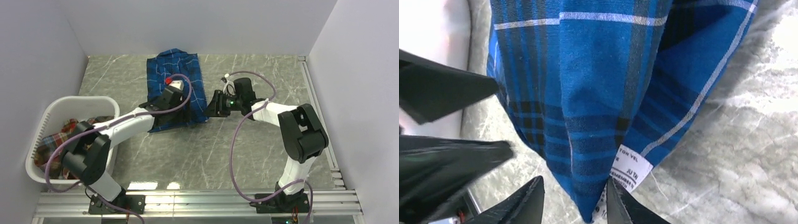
**State whether the white sewn-in label at 632,168 appears left or right of the gripper.**
right

**What's the along-axis gap between the gripper tips and the white sewn-in label at 632,168?**
15 millimeters

